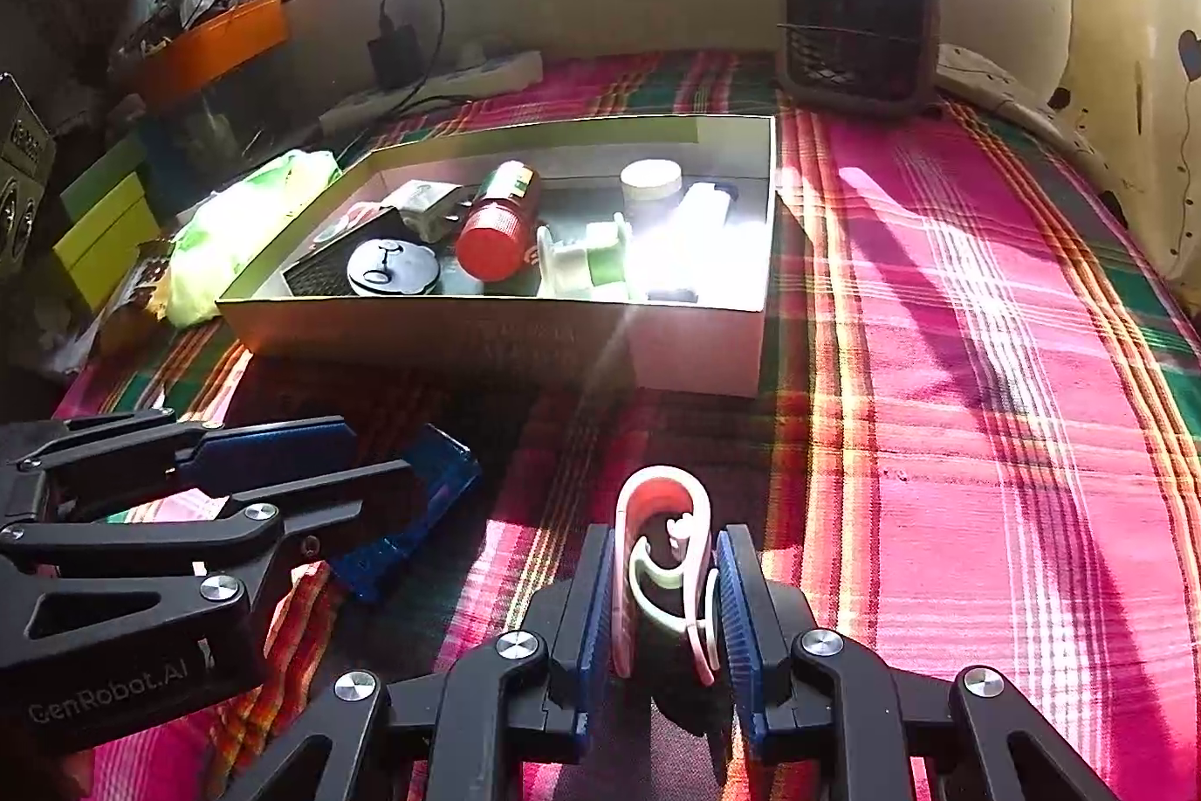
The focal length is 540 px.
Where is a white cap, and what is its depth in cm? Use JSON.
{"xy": [648, 181], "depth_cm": 22.3}
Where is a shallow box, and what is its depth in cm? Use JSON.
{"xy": [469, 330], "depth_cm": 16.5}
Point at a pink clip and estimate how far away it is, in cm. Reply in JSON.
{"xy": [653, 492], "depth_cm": 12.5}
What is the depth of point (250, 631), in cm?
6.2
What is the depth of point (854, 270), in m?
0.204
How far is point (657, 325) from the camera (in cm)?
14.8
